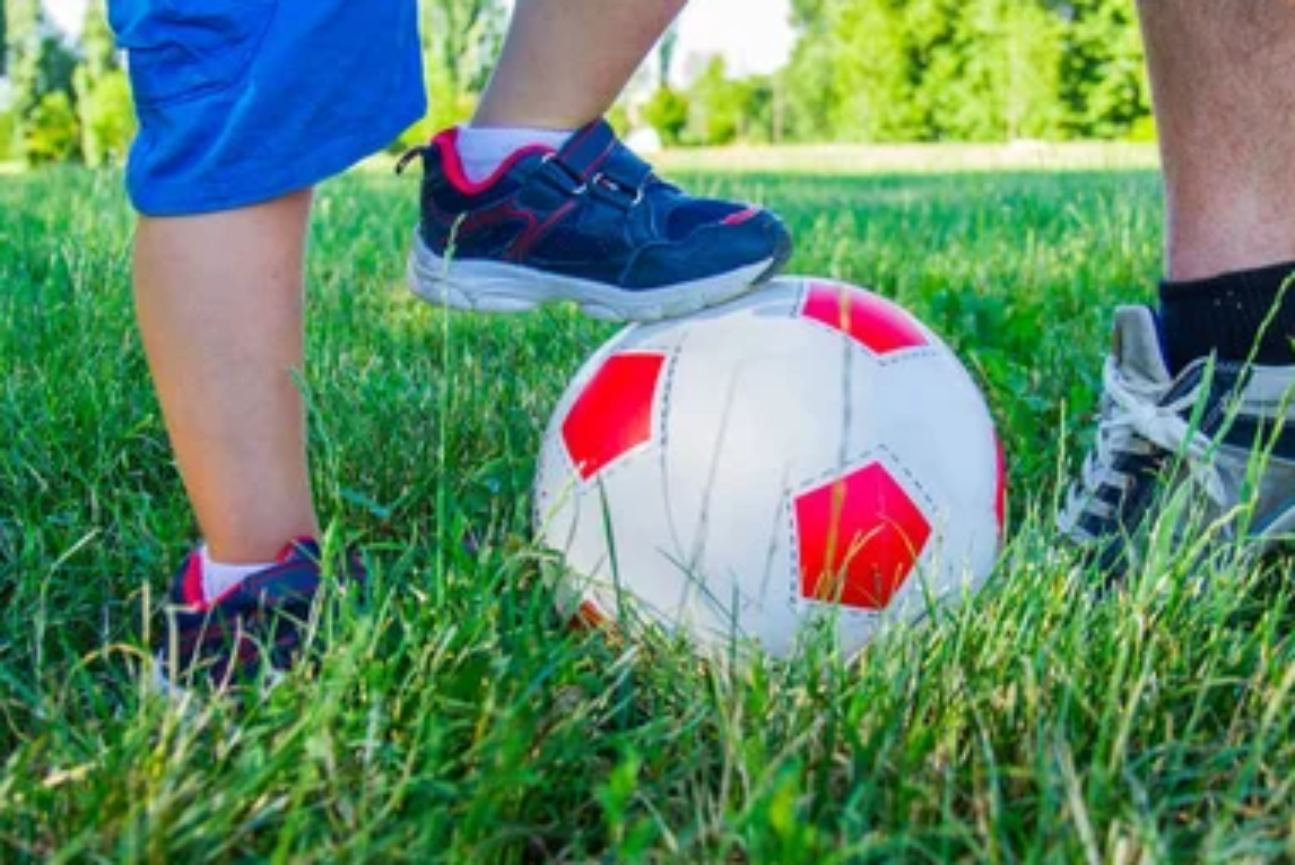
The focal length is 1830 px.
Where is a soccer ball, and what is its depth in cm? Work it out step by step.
Pixel: (771, 473)
Edge pixels: (537, 493), (1001, 456)
Apparent size = sqrt((1001 - 537)^2 + (493 - 456)^2) = 465 px
Physical size ≈ 19.7 cm
Depth = focal length * physical size / apparent size = 1830 * 19.7 / 465 = 77.5 cm
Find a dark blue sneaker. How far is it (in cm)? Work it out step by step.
Pixel: (581, 235)
Edge pixels: (422, 222), (791, 252)
Apparent size = sqrt((791 - 422)^2 + (252 - 222)^2) = 370 px
Physical size ≈ 17.5 cm
Depth = focal length * physical size / apparent size = 1830 * 17.5 / 370 = 86.6 cm
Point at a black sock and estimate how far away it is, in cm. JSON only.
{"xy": [1256, 313], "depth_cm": 85.0}
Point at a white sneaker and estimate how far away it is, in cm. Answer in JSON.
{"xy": [1256, 429], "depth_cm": 84.3}
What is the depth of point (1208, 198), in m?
0.872
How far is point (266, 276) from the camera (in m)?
0.763
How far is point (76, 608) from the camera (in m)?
0.759
